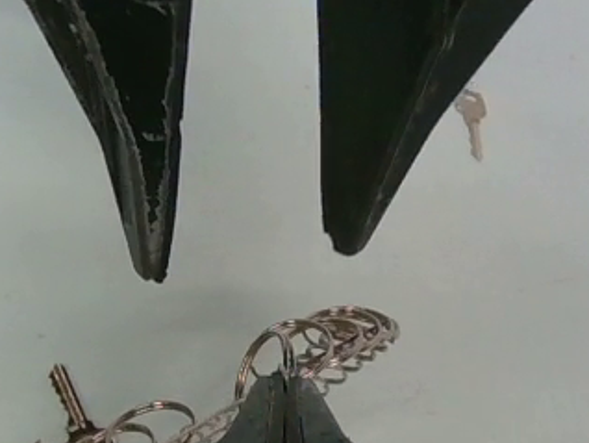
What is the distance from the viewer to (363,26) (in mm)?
142

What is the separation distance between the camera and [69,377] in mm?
314

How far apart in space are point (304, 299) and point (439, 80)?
0.864ft

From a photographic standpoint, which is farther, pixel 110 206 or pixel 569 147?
pixel 569 147

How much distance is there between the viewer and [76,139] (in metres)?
0.363

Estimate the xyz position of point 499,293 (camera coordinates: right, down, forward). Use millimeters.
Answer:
(128, 45, 450)

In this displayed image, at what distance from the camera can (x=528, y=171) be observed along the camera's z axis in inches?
19.94

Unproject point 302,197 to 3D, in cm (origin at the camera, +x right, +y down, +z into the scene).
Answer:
(0.5, -1.3, 41.3)

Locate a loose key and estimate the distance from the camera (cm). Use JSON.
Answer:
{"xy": [475, 123], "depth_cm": 50.0}

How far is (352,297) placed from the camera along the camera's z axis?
40.0 cm

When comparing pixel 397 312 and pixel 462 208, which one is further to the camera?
pixel 462 208

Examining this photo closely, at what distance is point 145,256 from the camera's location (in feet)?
0.487

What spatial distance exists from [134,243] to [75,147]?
0.229 m

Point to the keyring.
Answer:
(328, 340)

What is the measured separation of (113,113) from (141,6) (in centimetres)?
2.1

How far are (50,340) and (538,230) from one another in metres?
0.324

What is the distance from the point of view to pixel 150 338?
339 millimetres

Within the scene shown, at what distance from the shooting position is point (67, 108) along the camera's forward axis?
368mm

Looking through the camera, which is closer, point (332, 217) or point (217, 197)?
point (332, 217)
